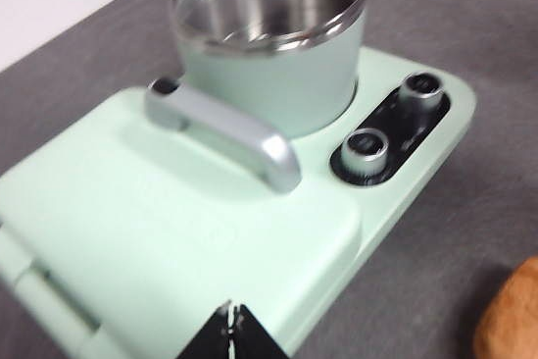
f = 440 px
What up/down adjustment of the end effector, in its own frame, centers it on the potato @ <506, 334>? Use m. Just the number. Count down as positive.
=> +0.092
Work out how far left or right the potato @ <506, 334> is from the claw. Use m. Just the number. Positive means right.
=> +0.164
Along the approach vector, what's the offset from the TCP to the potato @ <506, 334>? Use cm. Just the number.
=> 12.2
